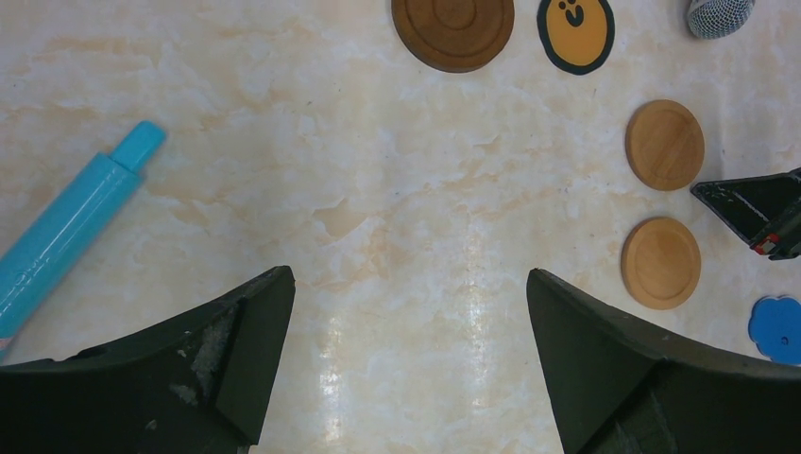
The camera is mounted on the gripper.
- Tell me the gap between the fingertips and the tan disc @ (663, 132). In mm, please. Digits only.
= 374
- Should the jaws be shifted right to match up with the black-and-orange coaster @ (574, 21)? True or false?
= true
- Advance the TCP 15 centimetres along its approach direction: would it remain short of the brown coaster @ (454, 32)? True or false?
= true
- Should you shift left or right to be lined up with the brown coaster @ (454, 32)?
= right
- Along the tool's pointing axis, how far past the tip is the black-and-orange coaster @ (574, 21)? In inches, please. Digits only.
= 12.5
